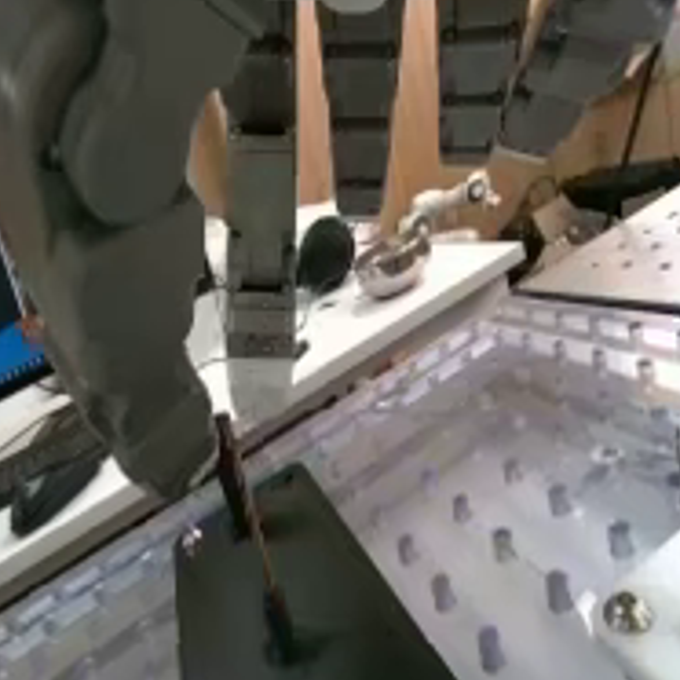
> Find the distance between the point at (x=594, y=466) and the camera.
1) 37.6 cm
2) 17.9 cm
2
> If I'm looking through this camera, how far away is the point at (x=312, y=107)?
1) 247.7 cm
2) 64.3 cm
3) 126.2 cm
1
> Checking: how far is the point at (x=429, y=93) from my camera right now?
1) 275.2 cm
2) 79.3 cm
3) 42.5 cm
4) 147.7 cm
1
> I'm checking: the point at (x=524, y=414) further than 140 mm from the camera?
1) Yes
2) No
1
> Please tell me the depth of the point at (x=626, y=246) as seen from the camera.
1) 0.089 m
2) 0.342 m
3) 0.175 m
2
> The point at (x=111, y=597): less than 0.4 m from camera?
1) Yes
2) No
1
